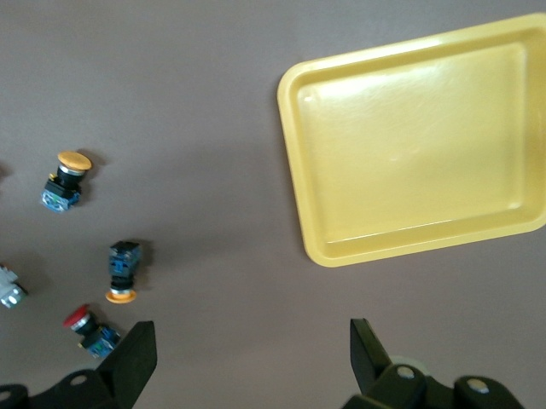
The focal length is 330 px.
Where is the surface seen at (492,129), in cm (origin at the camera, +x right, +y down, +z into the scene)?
(28.3, -9.9, 42.5)

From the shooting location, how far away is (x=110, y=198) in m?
0.452

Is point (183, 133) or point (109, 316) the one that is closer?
point (183, 133)

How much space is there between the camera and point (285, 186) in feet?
1.462

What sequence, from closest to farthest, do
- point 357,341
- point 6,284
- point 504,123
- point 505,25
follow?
1. point 357,341
2. point 505,25
3. point 504,123
4. point 6,284

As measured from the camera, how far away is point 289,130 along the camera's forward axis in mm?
404

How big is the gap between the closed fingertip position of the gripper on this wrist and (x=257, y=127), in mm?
307

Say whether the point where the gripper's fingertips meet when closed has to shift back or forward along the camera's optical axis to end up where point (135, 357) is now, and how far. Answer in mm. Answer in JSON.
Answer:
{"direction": "back", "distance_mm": 37}

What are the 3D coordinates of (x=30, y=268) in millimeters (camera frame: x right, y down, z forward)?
(-360, 93, 481)

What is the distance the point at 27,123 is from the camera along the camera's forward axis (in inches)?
16.76

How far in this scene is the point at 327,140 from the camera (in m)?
0.429

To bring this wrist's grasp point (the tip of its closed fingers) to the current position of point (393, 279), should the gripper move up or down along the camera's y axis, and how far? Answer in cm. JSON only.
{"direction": "down", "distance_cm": 4.7}

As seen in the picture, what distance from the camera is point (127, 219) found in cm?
46.0

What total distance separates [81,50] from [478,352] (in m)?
0.707

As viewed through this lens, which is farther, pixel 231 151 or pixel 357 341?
pixel 231 151

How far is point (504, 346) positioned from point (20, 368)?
2.521 ft

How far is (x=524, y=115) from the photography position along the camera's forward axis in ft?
1.376

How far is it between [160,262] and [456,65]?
473 mm

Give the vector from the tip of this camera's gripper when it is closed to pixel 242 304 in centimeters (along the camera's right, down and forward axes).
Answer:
(-3.8, 8.8, 33.0)

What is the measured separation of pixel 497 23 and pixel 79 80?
502mm

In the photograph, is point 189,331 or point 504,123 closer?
point 504,123

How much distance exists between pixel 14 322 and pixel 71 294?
4.20 inches

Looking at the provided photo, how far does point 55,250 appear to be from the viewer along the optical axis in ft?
1.553

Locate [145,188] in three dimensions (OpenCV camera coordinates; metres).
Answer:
(-0.176, -0.023, 0.448)

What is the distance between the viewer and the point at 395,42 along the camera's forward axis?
398 mm

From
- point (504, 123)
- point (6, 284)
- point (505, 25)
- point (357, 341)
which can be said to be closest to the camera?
point (357, 341)

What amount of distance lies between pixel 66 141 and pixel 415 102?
456 millimetres
